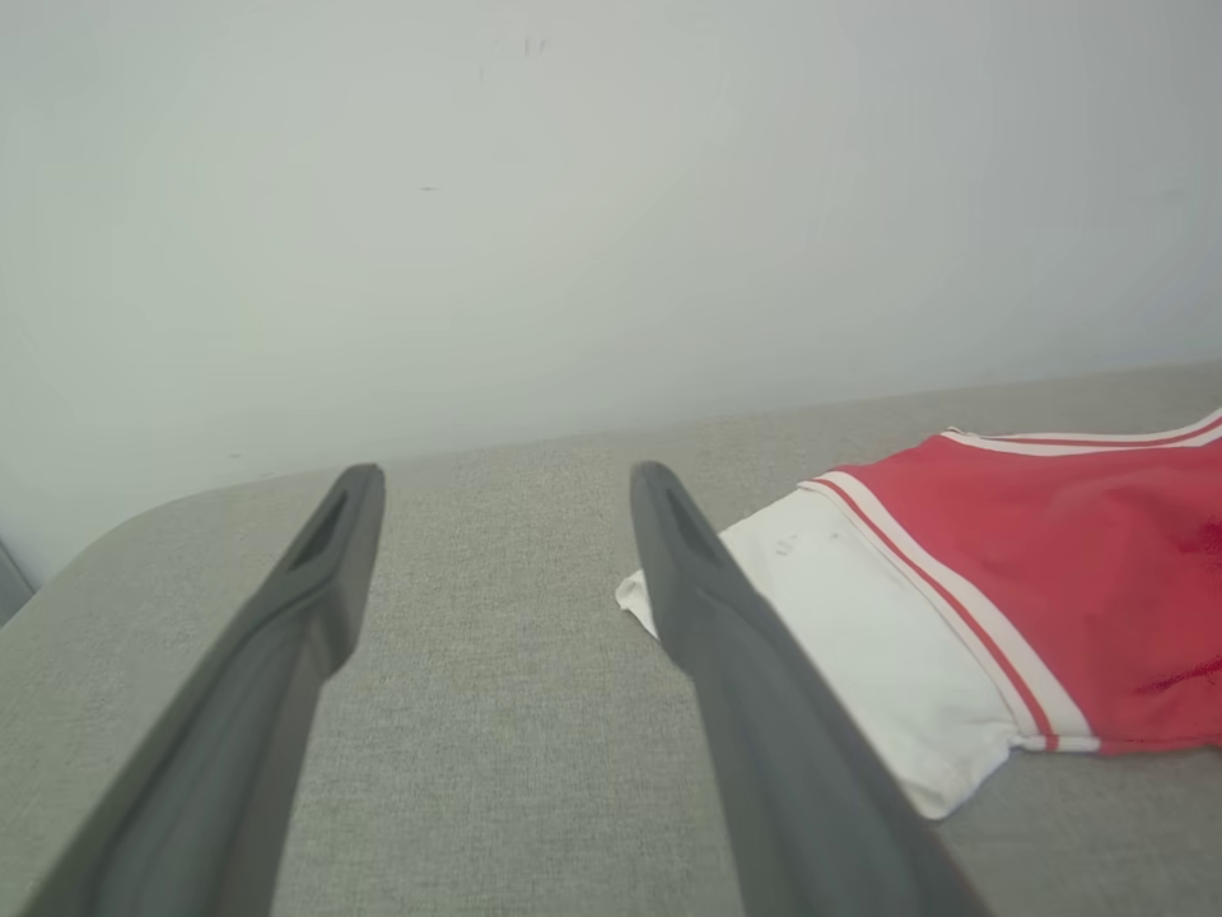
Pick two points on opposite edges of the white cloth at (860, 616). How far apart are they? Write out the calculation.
Real size ~ 13.8 cm
Opposite edges: (777, 502), (981, 782)
Size in the image = sqrt((981 - 777)**2 + (782 - 502)**2) = 346 px
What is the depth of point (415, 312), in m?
0.586
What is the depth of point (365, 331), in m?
0.597
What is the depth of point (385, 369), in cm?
61.5
